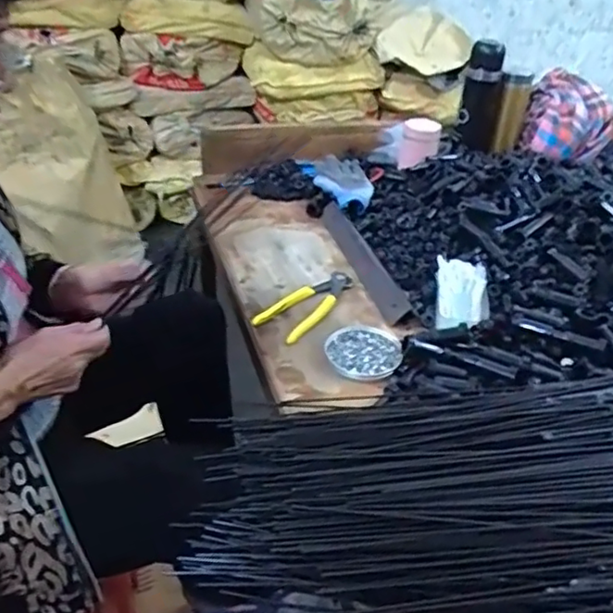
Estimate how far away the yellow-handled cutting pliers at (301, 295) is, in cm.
82.2
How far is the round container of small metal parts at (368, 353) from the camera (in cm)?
74.8
